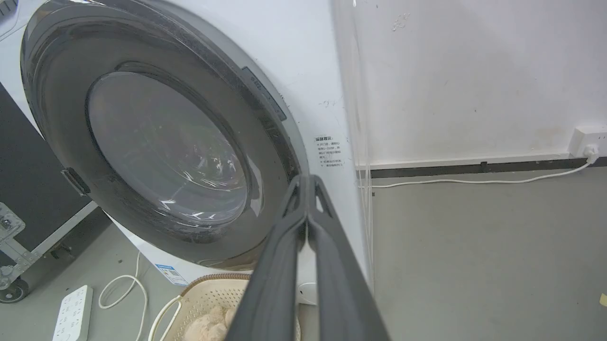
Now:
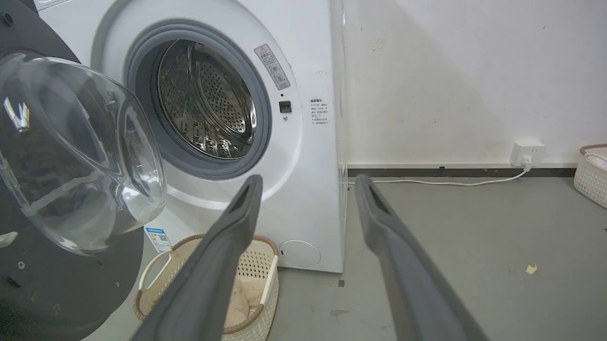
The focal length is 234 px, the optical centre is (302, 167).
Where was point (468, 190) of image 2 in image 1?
[518, 189]
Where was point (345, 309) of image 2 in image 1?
out of view
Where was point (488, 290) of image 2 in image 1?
[551, 329]
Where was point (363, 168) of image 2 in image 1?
[387, 169]
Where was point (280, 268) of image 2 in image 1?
[301, 305]
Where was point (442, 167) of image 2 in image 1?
[484, 163]
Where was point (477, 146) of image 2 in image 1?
[529, 136]
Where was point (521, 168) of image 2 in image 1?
[584, 159]
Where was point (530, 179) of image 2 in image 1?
[593, 170]
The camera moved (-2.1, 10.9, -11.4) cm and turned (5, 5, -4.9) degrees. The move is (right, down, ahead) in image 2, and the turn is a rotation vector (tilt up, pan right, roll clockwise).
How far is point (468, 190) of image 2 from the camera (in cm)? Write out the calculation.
In image 1: (518, 189)
Lens distortion: too large to triangulate
Depth: about 90.9 cm
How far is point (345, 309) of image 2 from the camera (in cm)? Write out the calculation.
In image 1: out of view, so can't triangulate
Depth: about 57.2 cm
